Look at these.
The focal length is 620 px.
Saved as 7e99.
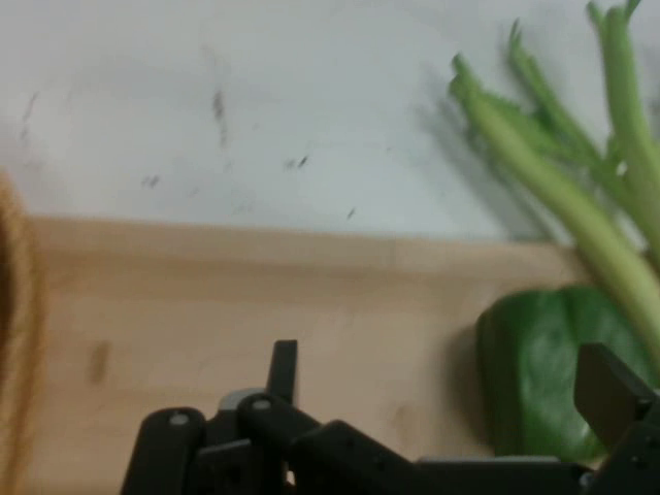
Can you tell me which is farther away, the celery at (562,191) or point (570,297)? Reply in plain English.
The celery at (562,191) is farther.
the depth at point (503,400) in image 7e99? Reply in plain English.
Looks like 27.0 cm.
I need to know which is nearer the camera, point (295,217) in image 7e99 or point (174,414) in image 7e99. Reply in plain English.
The closer one is point (174,414) in image 7e99.
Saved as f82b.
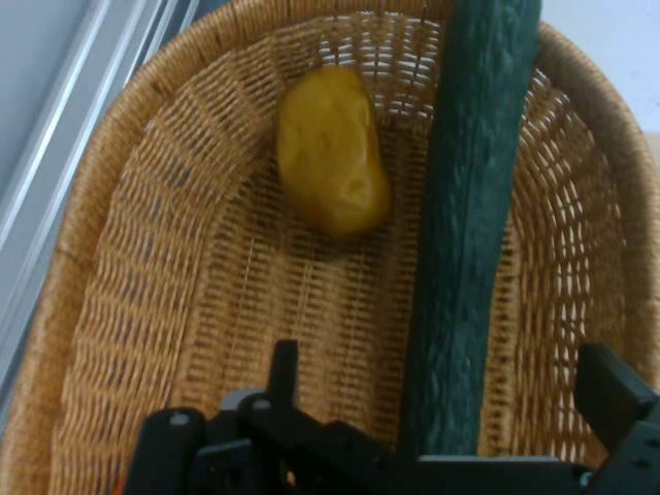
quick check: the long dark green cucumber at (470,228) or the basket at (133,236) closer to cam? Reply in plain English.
Going with the long dark green cucumber.
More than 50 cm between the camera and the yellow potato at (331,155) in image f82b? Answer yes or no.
No.
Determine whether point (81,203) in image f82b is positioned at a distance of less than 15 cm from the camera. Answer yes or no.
No.
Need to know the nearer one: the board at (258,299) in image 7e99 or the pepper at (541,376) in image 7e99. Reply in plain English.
The pepper is in front.
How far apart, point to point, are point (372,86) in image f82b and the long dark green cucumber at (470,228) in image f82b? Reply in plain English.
approx 12.3 cm
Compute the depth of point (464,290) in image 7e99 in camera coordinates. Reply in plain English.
Somewhere near 32.4 cm.
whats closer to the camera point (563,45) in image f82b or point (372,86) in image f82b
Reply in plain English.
It looks like point (563,45) in image f82b is nearer.
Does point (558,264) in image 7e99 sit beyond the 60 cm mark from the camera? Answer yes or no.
No.
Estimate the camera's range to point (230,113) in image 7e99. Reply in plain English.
It's about 35.8 cm away.
